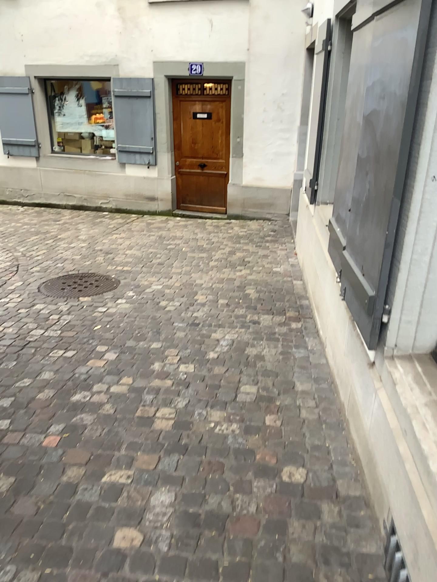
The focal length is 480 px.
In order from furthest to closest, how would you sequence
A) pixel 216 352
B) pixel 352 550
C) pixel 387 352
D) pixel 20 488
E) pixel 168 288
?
pixel 168 288 > pixel 216 352 > pixel 20 488 > pixel 387 352 > pixel 352 550

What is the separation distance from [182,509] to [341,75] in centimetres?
333

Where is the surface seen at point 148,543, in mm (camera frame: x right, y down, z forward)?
(-243, 903, 1687)

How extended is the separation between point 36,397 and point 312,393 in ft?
4.92

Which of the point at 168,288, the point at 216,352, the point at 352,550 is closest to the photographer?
the point at 352,550

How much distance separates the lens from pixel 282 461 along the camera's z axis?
2.09 meters

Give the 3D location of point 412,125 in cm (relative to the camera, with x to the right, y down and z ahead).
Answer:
(63, -52, 157)

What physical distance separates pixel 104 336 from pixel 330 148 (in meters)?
2.43

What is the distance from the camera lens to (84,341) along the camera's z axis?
336cm

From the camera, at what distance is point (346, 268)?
2342 millimetres

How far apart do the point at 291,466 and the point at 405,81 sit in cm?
154

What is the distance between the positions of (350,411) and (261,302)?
1837mm

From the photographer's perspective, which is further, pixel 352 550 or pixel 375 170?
pixel 375 170

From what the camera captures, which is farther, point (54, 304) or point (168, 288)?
point (168, 288)

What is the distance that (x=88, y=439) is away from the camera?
2.28 metres

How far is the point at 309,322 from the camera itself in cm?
358

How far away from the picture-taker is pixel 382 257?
1858 millimetres

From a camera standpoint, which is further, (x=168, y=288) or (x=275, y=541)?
(x=168, y=288)

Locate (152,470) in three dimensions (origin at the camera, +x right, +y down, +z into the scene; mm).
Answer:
(-276, 789, 2051)

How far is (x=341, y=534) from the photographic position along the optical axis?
1702 mm

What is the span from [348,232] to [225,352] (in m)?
1.29

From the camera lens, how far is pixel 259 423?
237 cm

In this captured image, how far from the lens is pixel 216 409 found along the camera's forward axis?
250 cm
